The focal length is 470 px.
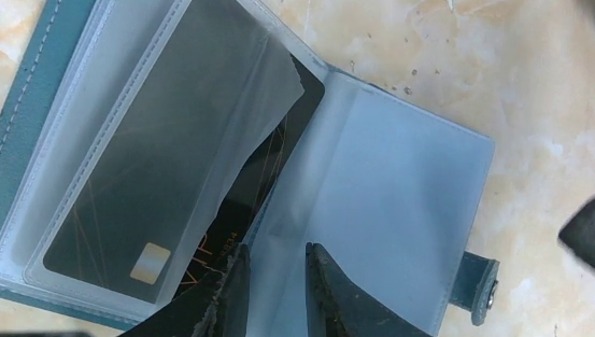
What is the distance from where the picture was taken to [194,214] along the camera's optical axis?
13.4 centimetres

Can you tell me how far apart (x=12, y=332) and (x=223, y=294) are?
0.253 feet

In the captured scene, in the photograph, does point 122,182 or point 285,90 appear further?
point 285,90

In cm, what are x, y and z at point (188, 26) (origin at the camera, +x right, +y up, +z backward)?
(-2.8, 3.7, -12.1)

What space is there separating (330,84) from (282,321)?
3.10 inches

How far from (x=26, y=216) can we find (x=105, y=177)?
30 mm

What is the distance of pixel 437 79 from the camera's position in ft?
0.60

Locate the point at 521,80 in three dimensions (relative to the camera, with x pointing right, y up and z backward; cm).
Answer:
(9.2, 3.6, -19.7)

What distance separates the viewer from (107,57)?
12.7cm

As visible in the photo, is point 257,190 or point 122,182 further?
point 257,190

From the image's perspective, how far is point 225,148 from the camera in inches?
5.34

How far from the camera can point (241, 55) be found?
13.2 centimetres

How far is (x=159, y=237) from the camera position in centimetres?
12.9

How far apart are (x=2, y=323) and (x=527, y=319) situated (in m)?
0.20

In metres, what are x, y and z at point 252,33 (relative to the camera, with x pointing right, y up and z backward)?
(-0.013, 0.038, -0.133)

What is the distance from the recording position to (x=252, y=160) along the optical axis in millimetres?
143

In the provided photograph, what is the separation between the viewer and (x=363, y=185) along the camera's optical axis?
0.16m

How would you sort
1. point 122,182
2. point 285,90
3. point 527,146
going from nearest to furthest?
point 122,182
point 285,90
point 527,146

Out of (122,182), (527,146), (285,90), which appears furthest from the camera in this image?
(527,146)

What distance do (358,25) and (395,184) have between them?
5.8 centimetres

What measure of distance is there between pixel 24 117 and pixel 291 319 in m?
0.10

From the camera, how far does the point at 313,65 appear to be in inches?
5.93
